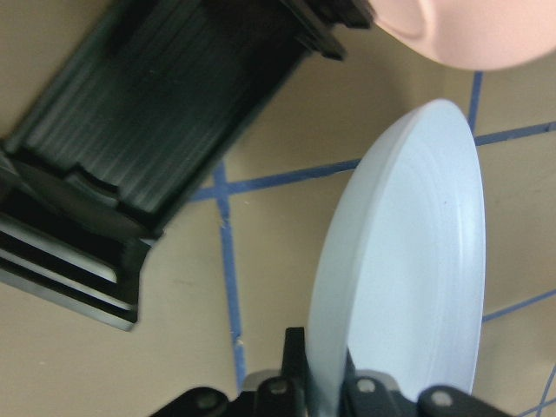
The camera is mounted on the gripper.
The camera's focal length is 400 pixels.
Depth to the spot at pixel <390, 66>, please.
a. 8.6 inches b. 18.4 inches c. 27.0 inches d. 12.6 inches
d.
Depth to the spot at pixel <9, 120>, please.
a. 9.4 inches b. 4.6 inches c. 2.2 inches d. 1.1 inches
a.
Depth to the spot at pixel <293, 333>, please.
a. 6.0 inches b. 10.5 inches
a.
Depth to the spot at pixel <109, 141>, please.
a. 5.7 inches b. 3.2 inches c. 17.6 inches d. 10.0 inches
d.
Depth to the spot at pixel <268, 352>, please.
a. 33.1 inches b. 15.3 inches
b.
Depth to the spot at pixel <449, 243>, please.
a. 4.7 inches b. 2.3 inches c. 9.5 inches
c.
